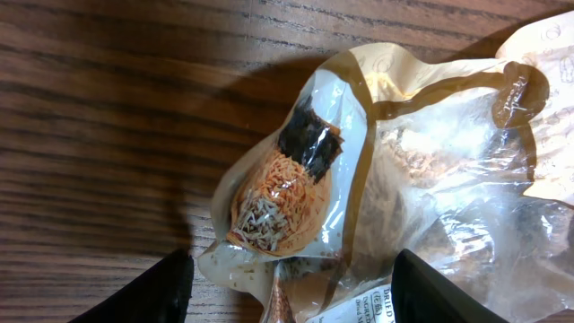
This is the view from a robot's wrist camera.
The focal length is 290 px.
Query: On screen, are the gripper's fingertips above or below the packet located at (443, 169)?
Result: below
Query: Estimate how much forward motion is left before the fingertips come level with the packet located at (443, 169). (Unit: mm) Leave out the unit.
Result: 27
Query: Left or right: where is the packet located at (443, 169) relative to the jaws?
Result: right
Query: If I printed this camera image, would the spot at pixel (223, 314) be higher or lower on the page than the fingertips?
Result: lower
